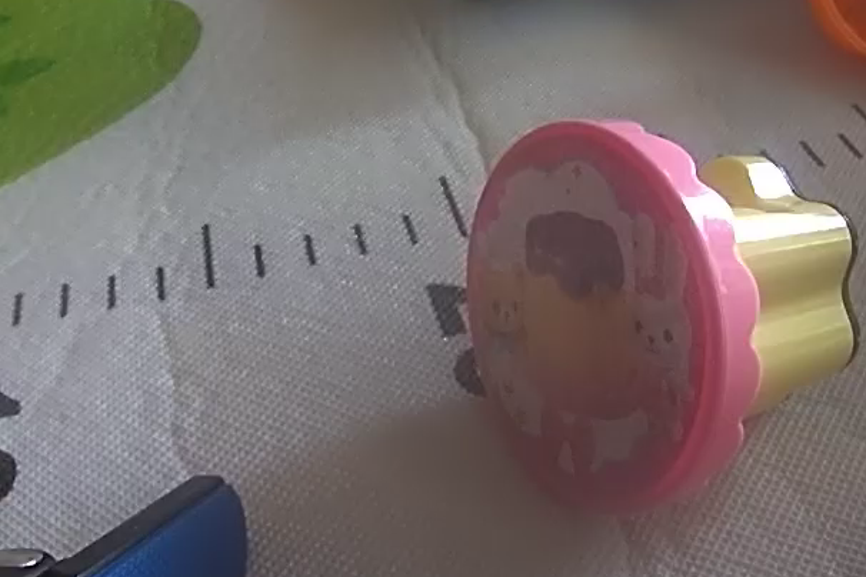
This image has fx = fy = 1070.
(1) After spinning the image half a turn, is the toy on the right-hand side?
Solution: no
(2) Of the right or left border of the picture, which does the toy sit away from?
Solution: left
